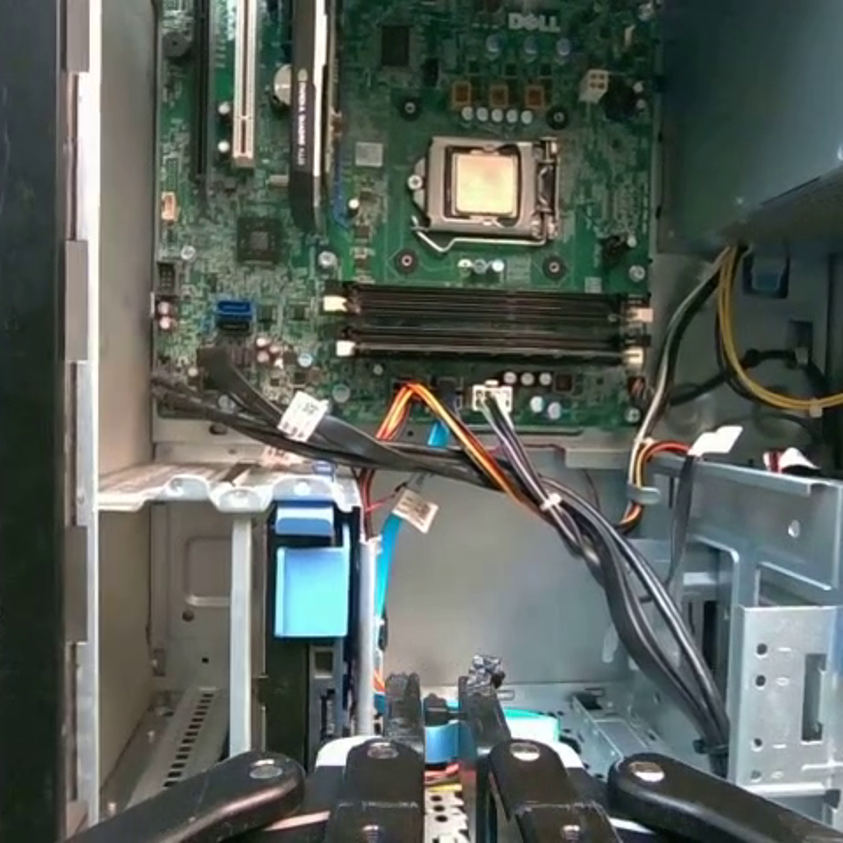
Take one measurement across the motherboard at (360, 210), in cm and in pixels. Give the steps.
Actual size ≈ 24.4 cm
Edge pixels: (161, 206), (652, 217)
Size in the image = √((652 - 161)² + (217 - 206)²) = 491 px
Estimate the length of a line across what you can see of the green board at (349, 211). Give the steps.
Actual size ≈ 24.2 cm
Edge pixels: (162, 209), (650, 216)
Size in the image = √((650 - 162)² + (216 - 209)²) = 488 px
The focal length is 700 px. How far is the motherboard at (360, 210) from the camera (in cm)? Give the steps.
Distance = focal length × actual size / size in the image = 700 × 24.4 / 491 = 34.8 cm
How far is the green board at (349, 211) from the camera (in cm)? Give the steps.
Distance = focal length × actual size / size in the image = 700 × 24.2 / 488 = 34.7 cm
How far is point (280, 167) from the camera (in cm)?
33.4
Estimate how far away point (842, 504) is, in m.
0.219
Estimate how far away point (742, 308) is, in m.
0.372
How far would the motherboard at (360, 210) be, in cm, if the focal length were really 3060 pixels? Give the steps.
Distance = focal length × actual size / size in the image = 3060 × 24.4 / 491 = 152.1 cm
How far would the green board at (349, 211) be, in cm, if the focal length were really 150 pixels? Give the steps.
Distance = focal length × actual size / size in the image = 150 × 24.2 / 488 = 7.4 cm
